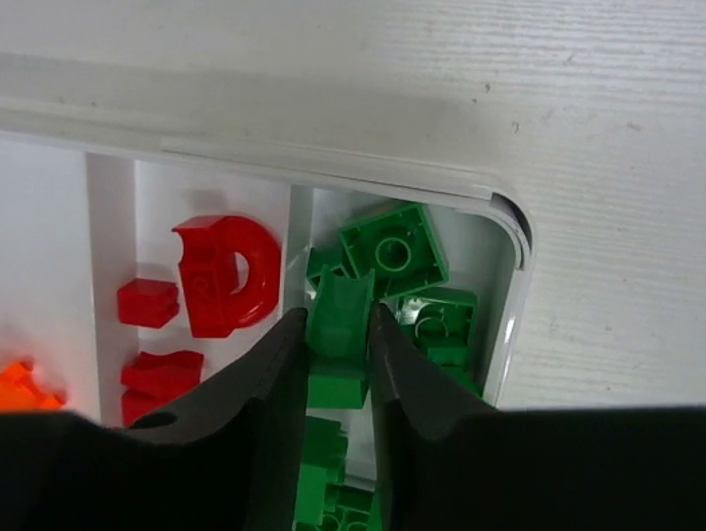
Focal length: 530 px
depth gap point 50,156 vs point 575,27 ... 1.7 inches
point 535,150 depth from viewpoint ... 8.1 inches
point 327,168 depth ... 8.3 inches
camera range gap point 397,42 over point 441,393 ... 4.5 inches
